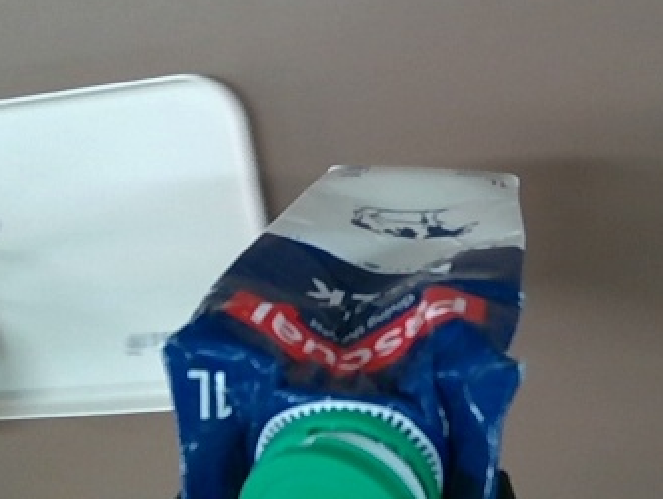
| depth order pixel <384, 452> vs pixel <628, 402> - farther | pixel <628, 402> |
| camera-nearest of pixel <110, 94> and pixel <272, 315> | pixel <272, 315> |
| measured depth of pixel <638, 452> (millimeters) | 490 |
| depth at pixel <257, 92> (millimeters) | 465 |
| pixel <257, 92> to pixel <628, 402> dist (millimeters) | 304 |
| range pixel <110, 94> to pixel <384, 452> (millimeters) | 417 |
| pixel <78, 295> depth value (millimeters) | 537 |
